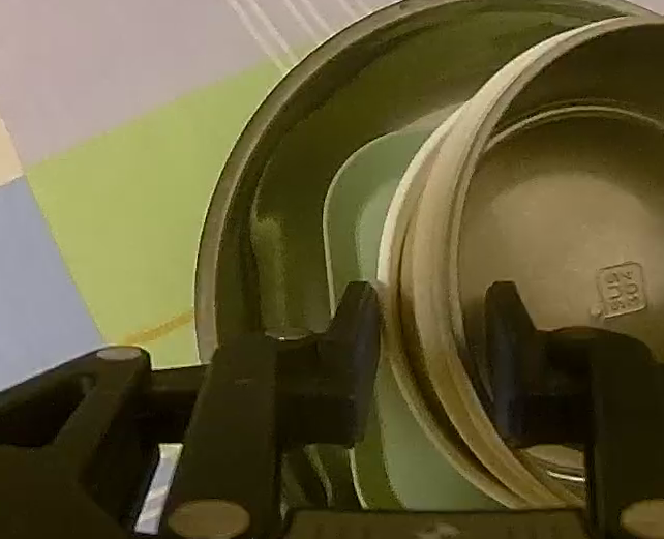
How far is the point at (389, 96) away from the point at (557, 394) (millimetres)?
About 160 millimetres.
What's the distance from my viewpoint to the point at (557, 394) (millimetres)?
About 99 millimetres.
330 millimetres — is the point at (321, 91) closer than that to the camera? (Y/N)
Y.
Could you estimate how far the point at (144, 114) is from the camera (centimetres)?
About 26.5 centimetres.
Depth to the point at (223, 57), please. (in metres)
About 0.272 metres.
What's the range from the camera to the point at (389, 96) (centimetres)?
About 24.2 centimetres.
